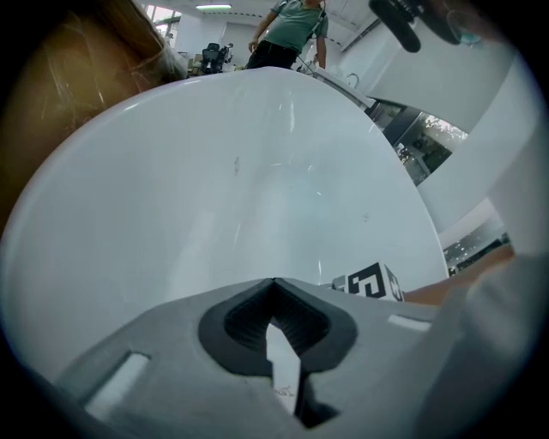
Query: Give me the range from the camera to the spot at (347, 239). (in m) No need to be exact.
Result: 0.48
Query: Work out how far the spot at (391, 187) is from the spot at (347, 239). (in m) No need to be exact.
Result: 0.27
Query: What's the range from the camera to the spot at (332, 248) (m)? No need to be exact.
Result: 0.51
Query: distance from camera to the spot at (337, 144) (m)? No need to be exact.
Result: 0.65
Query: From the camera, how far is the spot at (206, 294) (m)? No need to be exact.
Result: 0.07
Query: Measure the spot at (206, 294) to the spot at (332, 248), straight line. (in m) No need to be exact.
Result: 0.53
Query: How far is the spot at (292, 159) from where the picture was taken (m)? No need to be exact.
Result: 0.73
